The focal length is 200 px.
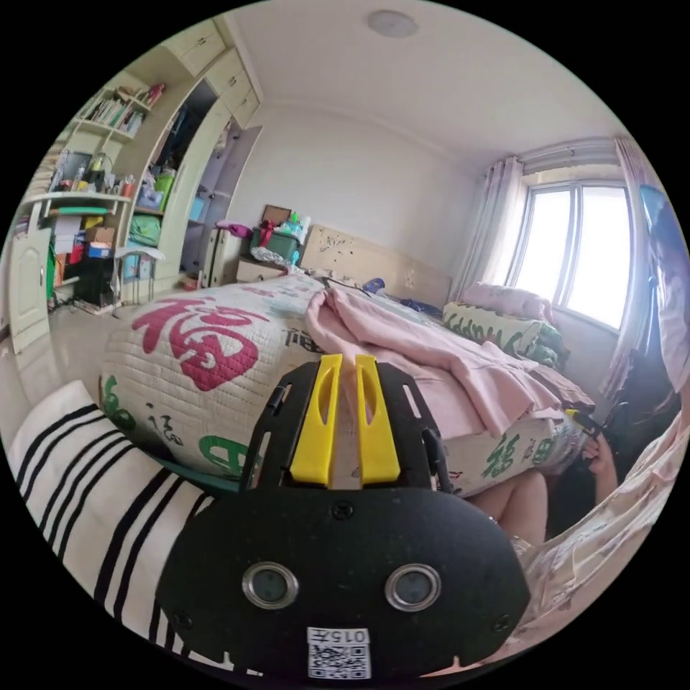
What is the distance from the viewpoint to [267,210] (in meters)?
1.771

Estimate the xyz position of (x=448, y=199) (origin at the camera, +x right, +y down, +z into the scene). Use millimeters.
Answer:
(1258, -1919, 1944)

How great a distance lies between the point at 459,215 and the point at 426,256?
772 millimetres

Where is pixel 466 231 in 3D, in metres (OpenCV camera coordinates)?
(1.468, -1.511, 2.029)

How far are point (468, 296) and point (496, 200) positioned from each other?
1328mm

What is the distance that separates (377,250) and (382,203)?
0.580m

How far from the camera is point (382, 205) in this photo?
76.62 inches

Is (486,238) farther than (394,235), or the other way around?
(394,235)

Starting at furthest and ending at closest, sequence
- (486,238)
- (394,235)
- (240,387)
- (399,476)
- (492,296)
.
(394,235)
(486,238)
(492,296)
(240,387)
(399,476)

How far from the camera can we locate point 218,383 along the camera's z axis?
0.543ft

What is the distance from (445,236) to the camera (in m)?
2.130

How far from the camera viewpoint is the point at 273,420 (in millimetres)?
78

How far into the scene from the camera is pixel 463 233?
2111 millimetres

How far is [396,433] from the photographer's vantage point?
75 mm

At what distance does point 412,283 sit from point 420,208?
37.81 inches

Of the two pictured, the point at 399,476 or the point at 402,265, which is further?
the point at 402,265

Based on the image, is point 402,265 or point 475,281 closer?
point 475,281

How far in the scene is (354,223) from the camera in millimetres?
1995

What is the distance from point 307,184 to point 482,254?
2039 mm

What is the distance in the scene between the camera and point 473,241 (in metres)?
1.830

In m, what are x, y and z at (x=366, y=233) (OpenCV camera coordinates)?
(0.194, -1.325, 2.046)

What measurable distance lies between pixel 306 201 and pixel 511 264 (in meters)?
2.308

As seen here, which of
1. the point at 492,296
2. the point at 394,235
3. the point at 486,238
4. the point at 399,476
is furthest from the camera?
the point at 394,235
